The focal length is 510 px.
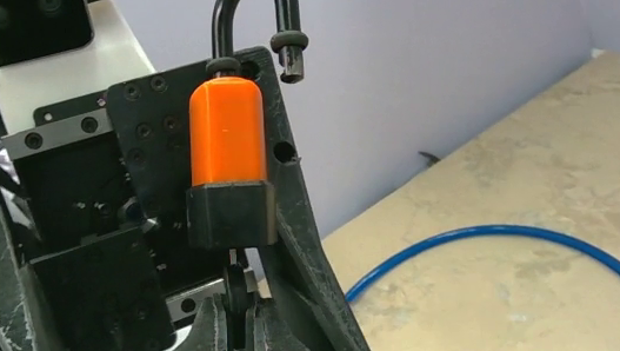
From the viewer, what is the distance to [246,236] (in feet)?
0.395

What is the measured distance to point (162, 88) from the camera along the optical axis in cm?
17.4

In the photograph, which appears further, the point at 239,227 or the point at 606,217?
the point at 606,217

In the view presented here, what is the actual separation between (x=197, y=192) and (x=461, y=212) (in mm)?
683

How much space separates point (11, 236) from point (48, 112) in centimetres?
5.3

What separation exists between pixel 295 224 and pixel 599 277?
0.537m

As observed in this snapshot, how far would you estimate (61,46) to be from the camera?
18.0 cm

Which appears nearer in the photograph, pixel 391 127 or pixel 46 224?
pixel 46 224

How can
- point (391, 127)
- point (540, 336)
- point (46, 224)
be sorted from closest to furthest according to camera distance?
point (46, 224) → point (540, 336) → point (391, 127)

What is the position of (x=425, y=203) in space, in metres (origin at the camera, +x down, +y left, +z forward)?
(0.043, -0.174, 0.811)

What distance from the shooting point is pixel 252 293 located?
12.8 cm

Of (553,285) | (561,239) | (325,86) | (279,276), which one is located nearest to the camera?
(279,276)

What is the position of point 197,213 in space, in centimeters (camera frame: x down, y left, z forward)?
(0.9, 2.8, 12.2)

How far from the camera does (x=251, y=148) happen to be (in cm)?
12.5

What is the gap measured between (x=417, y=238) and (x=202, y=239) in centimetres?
66.6

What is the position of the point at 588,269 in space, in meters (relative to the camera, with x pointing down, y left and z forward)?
(0.104, -0.306, 0.597)

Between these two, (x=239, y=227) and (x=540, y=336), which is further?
(x=540, y=336)

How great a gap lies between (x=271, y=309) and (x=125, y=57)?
0.123m

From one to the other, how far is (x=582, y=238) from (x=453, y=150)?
0.321m

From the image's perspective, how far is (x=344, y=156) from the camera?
85.6cm

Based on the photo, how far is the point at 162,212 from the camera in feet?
0.585

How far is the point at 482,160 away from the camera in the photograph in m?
0.829

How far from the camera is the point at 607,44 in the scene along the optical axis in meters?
0.914
